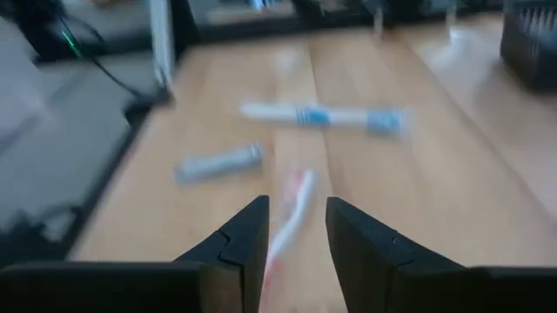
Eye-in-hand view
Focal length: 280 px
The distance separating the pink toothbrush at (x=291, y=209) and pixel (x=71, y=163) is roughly 9.2 in.
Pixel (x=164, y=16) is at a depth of 15.7 in.
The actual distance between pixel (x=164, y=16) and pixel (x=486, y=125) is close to 16.4 in.
